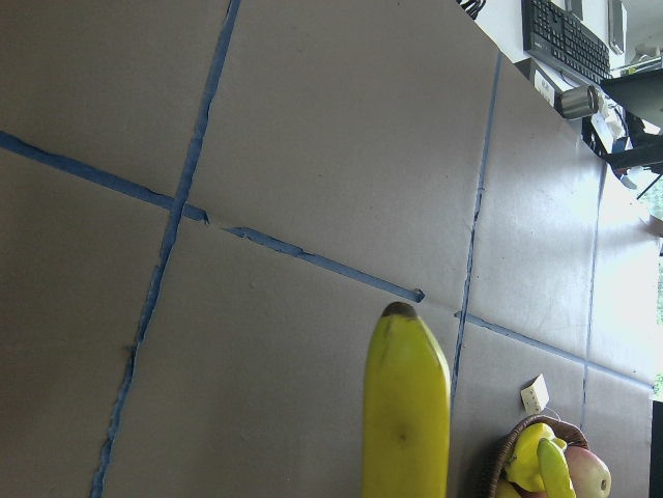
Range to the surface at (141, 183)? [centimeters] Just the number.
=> 35.3
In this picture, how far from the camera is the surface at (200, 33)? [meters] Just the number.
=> 0.390
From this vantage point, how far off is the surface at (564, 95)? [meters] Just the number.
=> 0.922
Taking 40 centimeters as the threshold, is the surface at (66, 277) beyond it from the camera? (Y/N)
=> N
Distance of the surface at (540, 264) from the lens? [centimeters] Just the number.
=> 76.4
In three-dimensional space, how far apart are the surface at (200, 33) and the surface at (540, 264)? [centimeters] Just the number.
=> 60.7
